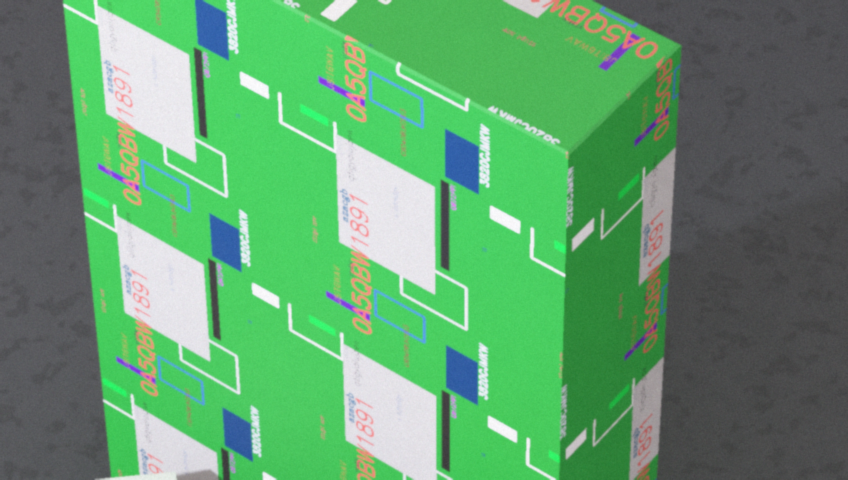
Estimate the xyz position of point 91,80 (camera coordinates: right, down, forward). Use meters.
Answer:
(-0.100, -0.048, 1.174)

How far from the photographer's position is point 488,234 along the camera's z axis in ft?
3.587

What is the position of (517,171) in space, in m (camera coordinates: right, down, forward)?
(0.026, -0.019, 1.067)

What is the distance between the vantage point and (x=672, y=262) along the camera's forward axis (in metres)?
1.429

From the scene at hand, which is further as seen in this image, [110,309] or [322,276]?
[110,309]

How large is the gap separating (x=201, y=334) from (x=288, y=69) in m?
0.145

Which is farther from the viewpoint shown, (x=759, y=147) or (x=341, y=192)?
(x=759, y=147)

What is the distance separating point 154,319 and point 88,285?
0.191 m

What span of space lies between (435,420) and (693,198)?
0.307 metres

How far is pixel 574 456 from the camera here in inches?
45.20

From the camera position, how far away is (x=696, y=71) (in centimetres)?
149.8

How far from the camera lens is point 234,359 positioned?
122.0cm

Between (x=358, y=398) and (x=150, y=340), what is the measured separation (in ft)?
0.295

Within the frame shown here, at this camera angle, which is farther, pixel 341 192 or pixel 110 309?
pixel 110 309

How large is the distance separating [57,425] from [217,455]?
13.0cm

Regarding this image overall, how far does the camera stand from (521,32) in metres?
1.080

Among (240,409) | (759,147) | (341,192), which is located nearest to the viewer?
(341,192)

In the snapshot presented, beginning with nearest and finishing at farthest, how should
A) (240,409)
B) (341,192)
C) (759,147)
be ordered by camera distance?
1. (341,192)
2. (240,409)
3. (759,147)

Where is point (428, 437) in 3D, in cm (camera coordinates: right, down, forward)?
(0.1, 6.0, 117.7)

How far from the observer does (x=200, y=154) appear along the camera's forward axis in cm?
116.1

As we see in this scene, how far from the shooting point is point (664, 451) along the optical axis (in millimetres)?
1367

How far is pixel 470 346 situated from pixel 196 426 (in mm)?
157

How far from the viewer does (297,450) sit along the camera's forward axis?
1230mm
